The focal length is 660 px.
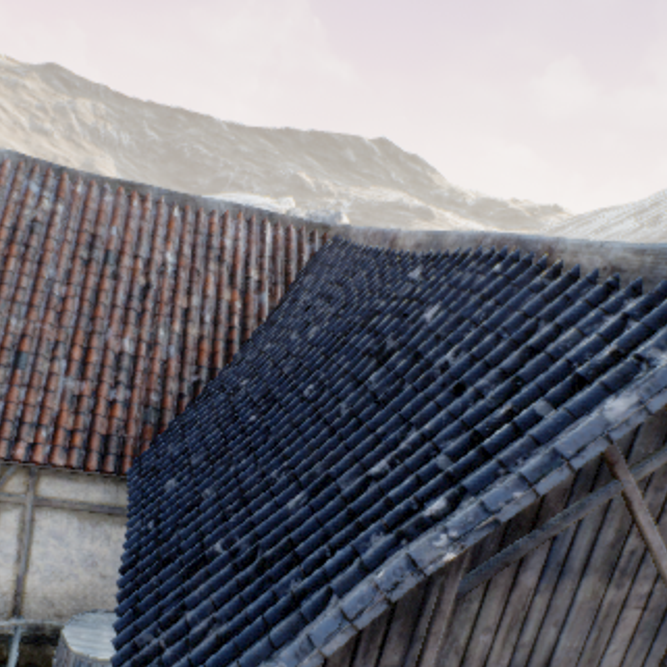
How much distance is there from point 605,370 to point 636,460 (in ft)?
2.19

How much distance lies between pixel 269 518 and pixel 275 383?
2.28 m

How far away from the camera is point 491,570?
11.8 ft

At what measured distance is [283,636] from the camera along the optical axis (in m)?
3.11

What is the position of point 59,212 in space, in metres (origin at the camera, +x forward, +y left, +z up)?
(8.60, 3.58, 1.54)

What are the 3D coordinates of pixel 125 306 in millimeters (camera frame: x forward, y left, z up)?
(8196, 2609, 318)

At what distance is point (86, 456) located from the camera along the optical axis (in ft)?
22.6

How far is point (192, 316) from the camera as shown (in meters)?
8.41

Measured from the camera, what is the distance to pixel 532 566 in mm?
3697

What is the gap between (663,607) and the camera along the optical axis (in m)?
4.00

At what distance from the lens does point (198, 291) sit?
28.7 feet

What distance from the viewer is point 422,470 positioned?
11.8ft

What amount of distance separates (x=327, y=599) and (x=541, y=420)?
138 cm

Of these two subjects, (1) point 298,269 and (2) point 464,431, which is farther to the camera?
(1) point 298,269

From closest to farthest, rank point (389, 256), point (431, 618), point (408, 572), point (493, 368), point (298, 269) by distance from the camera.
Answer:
point (408, 572) < point (431, 618) < point (493, 368) < point (389, 256) < point (298, 269)

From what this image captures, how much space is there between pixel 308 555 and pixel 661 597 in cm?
212

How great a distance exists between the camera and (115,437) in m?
7.09

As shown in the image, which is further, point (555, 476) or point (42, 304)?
point (42, 304)

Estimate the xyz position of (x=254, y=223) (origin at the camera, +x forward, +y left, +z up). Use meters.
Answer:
(9.72, 1.16, 1.52)

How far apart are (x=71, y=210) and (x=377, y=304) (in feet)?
15.5

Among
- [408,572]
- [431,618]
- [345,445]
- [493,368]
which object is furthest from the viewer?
[345,445]

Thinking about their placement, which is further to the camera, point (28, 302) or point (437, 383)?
point (28, 302)

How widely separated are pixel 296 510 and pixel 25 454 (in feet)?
12.9
